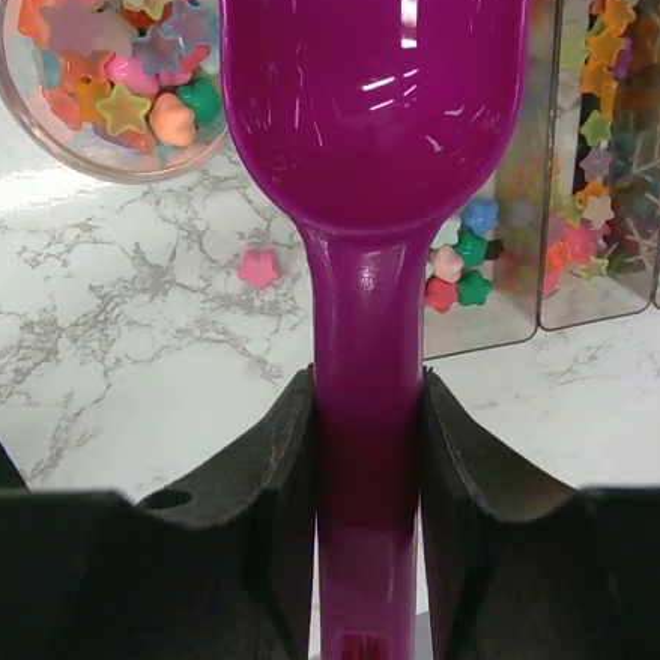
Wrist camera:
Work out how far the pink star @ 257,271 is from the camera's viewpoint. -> about 32.8 centimetres
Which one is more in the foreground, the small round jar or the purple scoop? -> the purple scoop
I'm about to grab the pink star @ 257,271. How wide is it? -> about 2.3 centimetres
